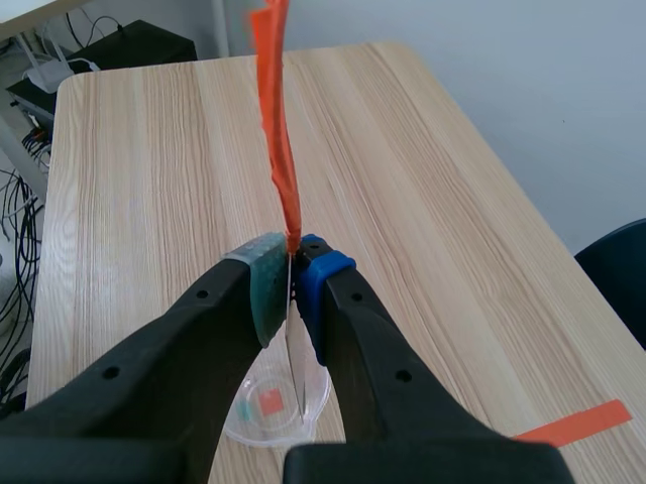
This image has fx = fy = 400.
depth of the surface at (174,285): 42.7 centimetres.
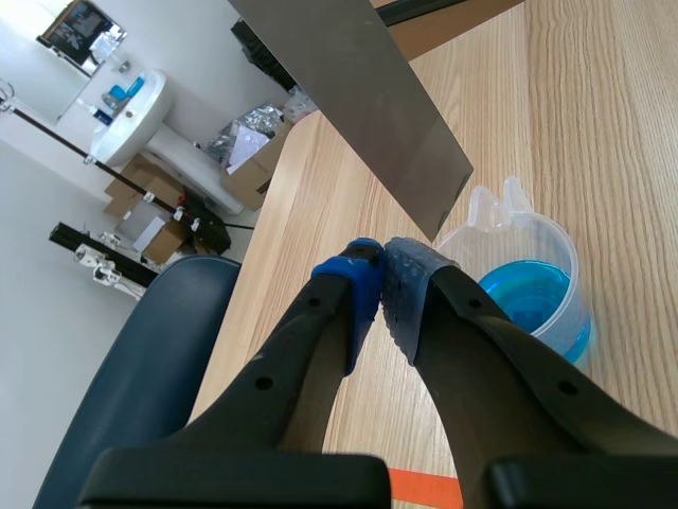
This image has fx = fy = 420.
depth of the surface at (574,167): 34.2 centimetres.
